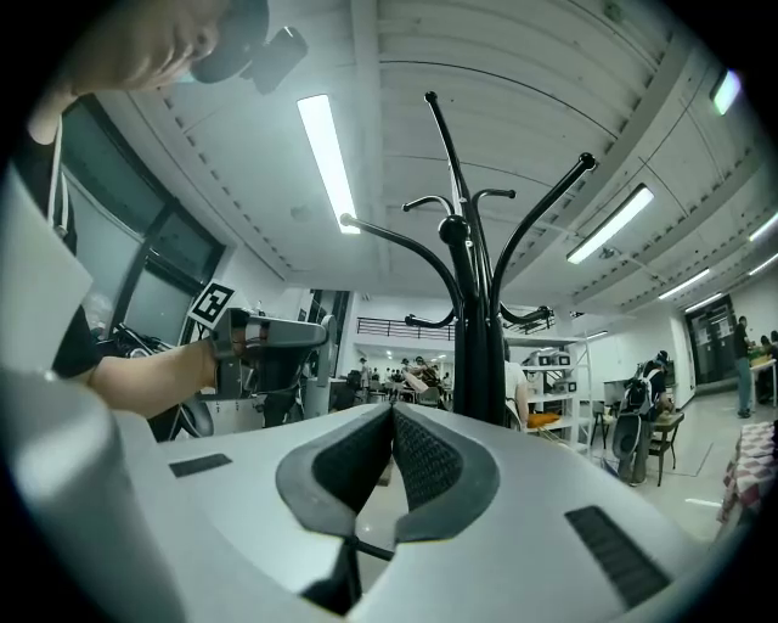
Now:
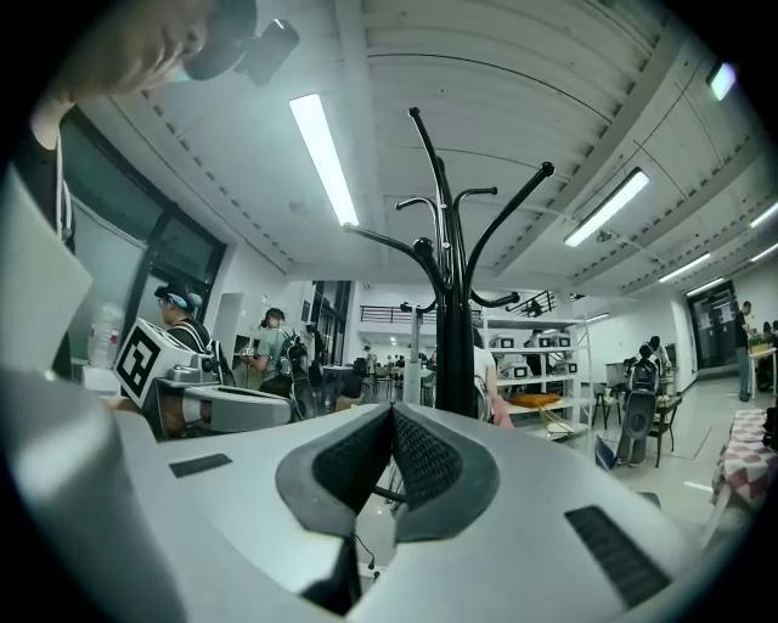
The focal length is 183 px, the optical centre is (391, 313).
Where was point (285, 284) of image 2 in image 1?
[281, 290]
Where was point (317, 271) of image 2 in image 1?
[316, 280]
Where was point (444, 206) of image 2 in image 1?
[463, 200]
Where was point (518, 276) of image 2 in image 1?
[518, 293]
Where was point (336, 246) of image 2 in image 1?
[335, 255]
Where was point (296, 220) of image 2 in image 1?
[296, 226]
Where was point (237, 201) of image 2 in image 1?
[239, 202]
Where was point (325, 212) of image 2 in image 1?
[326, 219]
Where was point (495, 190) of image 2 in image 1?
[513, 193]
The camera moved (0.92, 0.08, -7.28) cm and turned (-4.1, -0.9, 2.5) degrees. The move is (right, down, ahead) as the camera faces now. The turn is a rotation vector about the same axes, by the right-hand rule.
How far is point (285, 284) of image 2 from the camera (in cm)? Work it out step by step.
Same point in image 1: (281, 290)
Lens distortion: too large to triangulate
Depth ≈ 312.5 cm
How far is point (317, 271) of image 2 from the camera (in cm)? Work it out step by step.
Same point in image 1: (316, 280)
Lens distortion: small
With the camera's turn undone = (316, 280) rotated by (4.1, 0.9, -2.5) degrees = (317, 270)
Parallax in y = 270 - 271 = -1 px, too small to triangulate
Depth ≈ 318.8 cm
